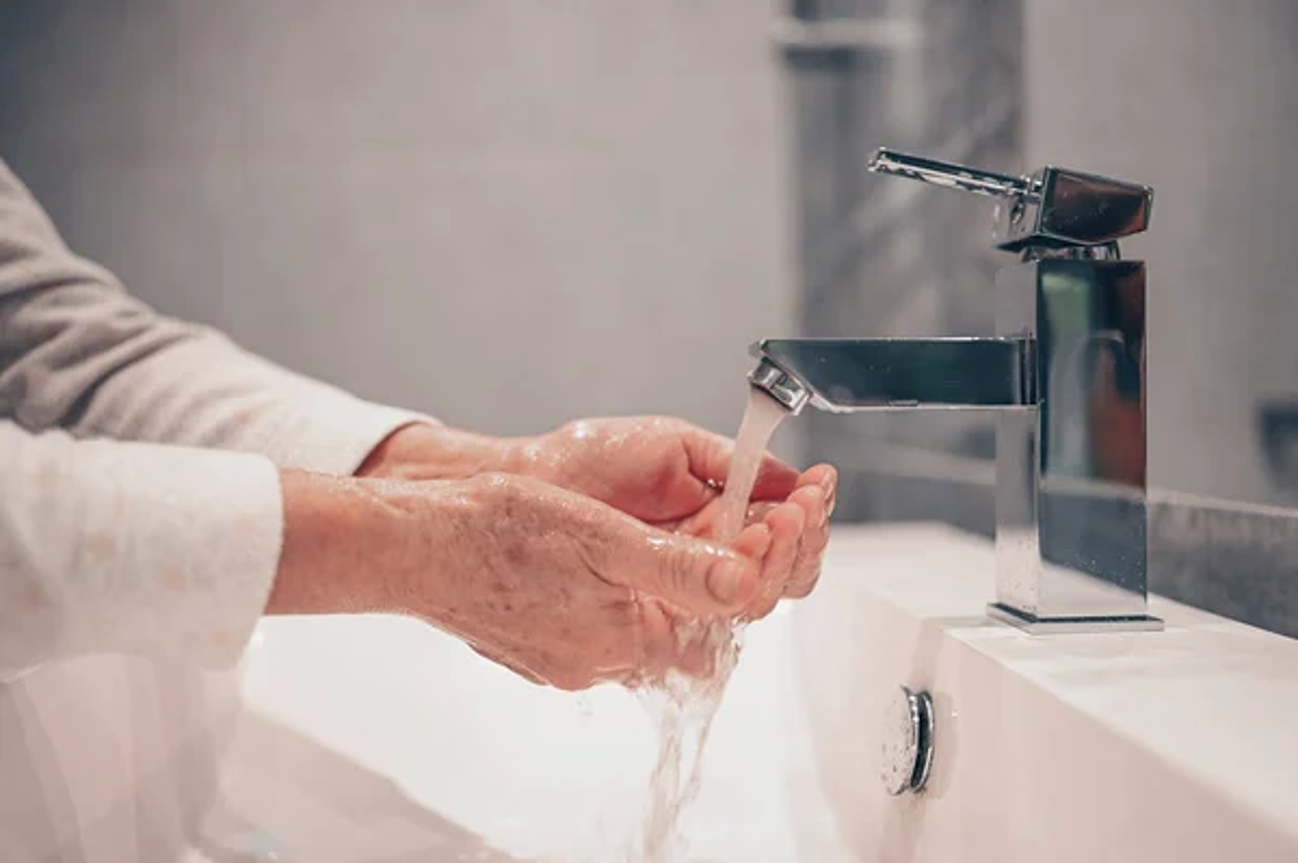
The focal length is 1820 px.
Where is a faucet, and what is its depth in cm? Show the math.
Pixel: (1030, 392)
Opposite edges: (965, 167), (1091, 630)
Span in pixels = √((1091 - 965)² + (630 - 167)²) = 480 px
Actual span ≈ 16.4 cm
Depth = focal length · actual span / span in pixels = 1820 · 16.4 / 480 = 62.2 cm
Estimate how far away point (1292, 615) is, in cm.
63.5
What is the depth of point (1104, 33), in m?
0.786
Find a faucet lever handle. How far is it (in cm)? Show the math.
Pixel: (1039, 202)
Opposite edges: (868, 165), (1147, 226)
Span in pixels = √((1147 - 868)² + (226 - 165)²) = 286 px
Actual span ≈ 9.5 cm
Depth = focal length · actual span / span in pixels = 1820 · 9.5 / 286 = 60.5 cm
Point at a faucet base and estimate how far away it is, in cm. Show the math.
Pixel: (1071, 621)
Opposite edges: (987, 615), (1162, 626)
Span in pixels = √((1162 - 987)² + (626 - 615)²) = 175 px
Actual span ≈ 6.0 cm
Depth = focal length · actual span / span in pixels = 1820 · 6.0 / 175 = 62.4 cm
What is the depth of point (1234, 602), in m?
0.669
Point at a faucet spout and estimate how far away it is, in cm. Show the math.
Pixel: (898, 373)
Opposite edges: (753, 373), (1032, 373)
Span in pixels = 1032 - 753 = 279 px
Actual span ≈ 9.4 cm
Depth = focal length · actual span / span in pixels = 1820 · 9.4 / 279 = 61.3 cm
